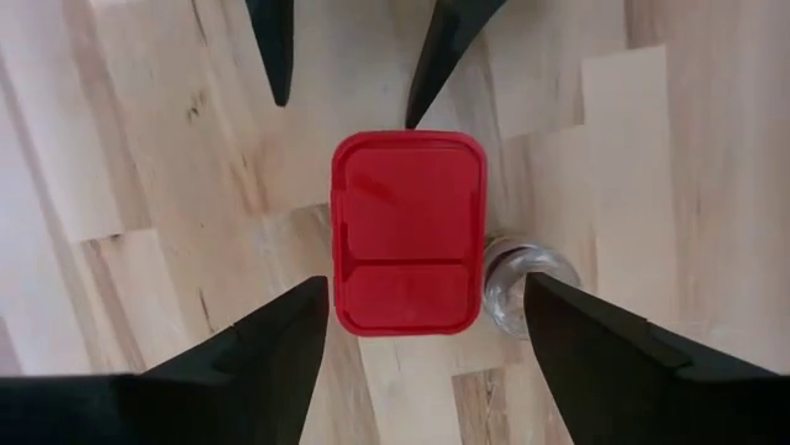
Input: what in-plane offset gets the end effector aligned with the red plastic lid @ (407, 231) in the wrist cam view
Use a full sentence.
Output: Centering the claw on the red plastic lid @ (407, 231) means moving it 0.5 cm left and 1.0 cm up.
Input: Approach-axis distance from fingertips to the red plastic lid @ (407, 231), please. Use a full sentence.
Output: The approach depth from the fingertips to the red plastic lid @ (407, 231) is about 1.9 cm.
